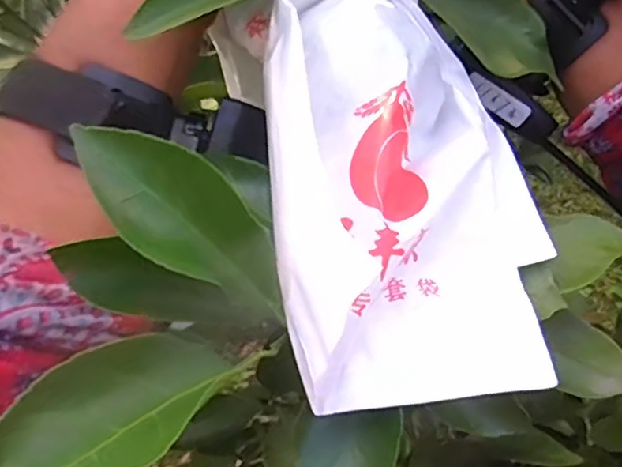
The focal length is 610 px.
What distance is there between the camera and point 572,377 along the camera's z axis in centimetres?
23.5

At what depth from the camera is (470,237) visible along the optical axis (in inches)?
8.67

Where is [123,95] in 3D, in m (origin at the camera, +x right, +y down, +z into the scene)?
(-0.065, -0.050, 0.229)

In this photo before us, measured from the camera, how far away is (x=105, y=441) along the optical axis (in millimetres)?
147

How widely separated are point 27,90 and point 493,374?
0.18 m

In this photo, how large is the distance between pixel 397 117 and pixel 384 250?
48mm

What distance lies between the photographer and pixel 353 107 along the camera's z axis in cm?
21.2

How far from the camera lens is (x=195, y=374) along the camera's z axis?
0.563 feet

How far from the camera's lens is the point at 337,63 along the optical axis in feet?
0.70

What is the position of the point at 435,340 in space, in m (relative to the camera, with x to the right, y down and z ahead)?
(0.044, 0.036, 0.203)

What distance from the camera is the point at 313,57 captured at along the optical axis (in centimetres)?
21.8

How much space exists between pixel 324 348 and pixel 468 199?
0.08 metres

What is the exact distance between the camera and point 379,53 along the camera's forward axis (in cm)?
21.1

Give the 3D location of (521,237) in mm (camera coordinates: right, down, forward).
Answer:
(82, 1, 223)

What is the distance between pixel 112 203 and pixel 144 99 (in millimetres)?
88

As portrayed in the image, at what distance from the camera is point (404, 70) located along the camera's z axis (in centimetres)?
20.8

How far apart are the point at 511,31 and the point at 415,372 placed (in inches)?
6.48
